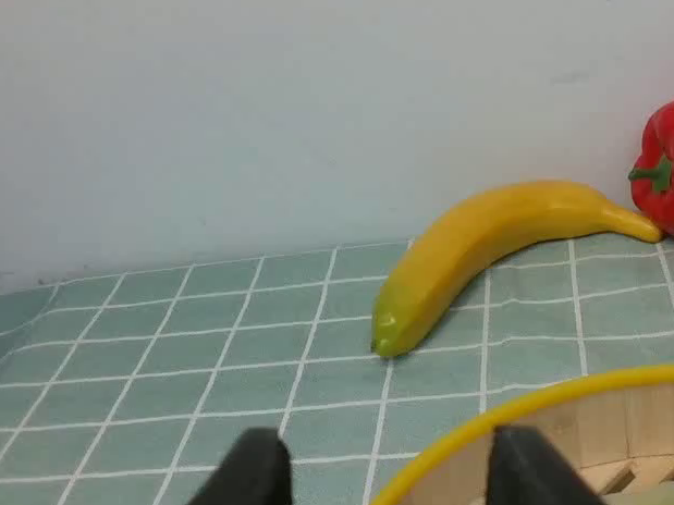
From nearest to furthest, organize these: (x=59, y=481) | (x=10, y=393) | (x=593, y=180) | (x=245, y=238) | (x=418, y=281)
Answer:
(x=59, y=481) → (x=418, y=281) → (x=10, y=393) → (x=593, y=180) → (x=245, y=238)

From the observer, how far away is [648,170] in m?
0.531

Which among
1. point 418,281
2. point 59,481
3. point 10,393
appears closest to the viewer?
point 59,481

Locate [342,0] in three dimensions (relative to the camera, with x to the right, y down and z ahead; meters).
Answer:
(0.003, -0.140, 0.547)

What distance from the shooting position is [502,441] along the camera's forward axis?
0.357 feet

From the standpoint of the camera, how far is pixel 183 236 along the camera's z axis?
2.095ft

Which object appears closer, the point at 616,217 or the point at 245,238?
the point at 616,217

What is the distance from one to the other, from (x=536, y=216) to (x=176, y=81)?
0.225m

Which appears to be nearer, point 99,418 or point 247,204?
point 99,418

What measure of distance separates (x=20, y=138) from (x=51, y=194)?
40mm

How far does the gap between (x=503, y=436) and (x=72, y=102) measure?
53.3 centimetres

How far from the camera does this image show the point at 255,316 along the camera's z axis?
1.838 feet

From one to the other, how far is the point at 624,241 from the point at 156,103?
0.937 ft

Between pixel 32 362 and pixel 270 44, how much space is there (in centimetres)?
22.7

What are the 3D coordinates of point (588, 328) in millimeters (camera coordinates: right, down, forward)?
(123, 37, 478)

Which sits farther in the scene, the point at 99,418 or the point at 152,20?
the point at 152,20

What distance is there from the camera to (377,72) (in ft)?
1.855

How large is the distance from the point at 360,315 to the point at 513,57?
0.554 ft

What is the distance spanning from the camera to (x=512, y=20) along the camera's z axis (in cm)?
54.1

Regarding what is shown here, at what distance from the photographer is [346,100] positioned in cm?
57.6

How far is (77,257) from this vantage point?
0.657 meters

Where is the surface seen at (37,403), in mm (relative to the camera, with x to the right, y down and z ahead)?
(-158, 80, 526)

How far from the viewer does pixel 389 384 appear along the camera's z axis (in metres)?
0.471
